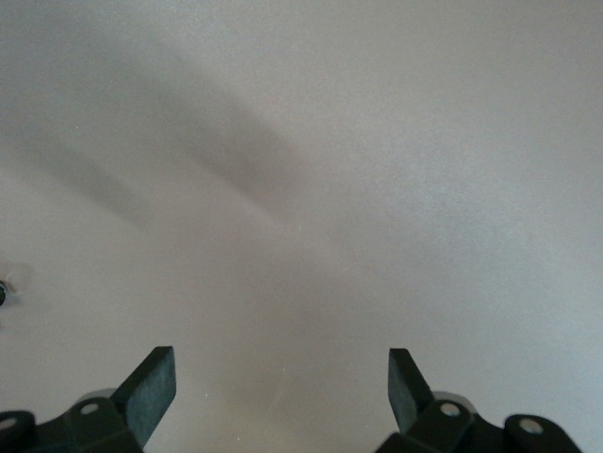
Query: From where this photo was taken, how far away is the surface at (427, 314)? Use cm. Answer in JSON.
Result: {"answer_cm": 28.2}
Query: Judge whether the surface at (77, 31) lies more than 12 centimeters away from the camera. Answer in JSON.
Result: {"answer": true}
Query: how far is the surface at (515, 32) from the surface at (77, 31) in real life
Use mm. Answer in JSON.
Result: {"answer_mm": 243}
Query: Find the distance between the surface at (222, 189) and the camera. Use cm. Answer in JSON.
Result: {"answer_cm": 23.3}
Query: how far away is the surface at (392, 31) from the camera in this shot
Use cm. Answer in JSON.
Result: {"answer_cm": 20.3}
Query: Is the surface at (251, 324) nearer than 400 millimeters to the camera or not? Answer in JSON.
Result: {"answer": true}
